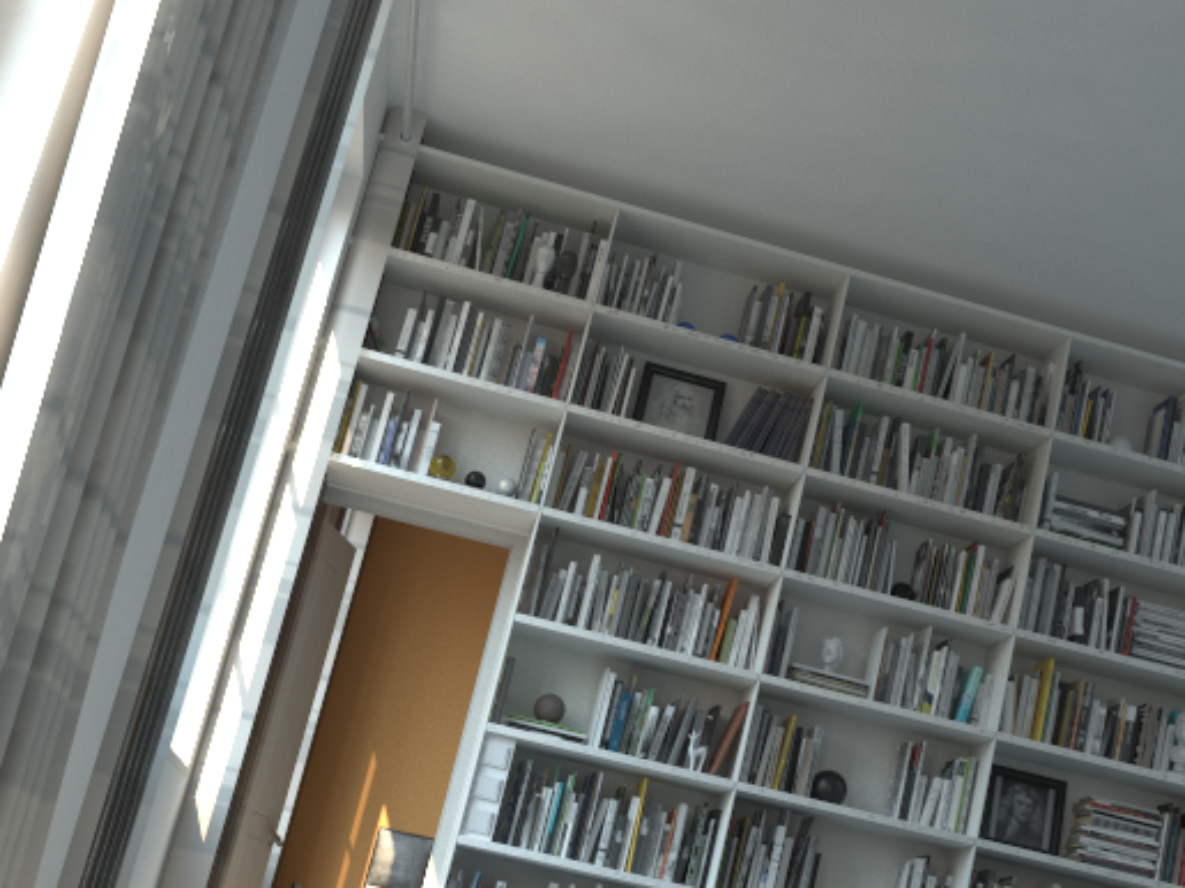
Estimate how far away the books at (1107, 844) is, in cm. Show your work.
Edge pixels: (1068, 844), (1155, 853)
True span ≈ 31.0 cm
Span in pixels = √((1155 - 1068)² + (853 - 844)²) = 87 px
Focal length ≈ 2040 px
Depth = focal length · true span / span in pixels = 2040 · 31.0 / 87 = 726.9 cm
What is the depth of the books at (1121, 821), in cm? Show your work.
Edge pixels: (1075, 816), (1158, 827)
True span ≈ 29.6 cm
Span in pixels = √((1158 - 1075)² + (827 - 816)²) = 84 px
Depth = focal length · true span / span in pixels = 2040 · 29.6 / 84 = 718.9 cm
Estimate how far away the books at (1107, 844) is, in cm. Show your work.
Edge pixels: (1066, 844), (1160, 850)
True span ≈ 33.3 cm
Span in pixels = √((1160 - 1066)² + (850 - 844)²) = 94 px
Depth = focal length · true span / span in pixels = 2040 · 33.3 / 94 = 722.7 cm
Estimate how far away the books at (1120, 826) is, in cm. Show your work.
Edge pixels: (1077, 818), (1159, 827)
True span ≈ 29.3 cm
Span in pixels = √((1159 - 1077)² + (827 - 818)²) = 82 px
Depth = focal length · true span / span in pixels = 2040 · 29.3 / 82 = 728.9 cm
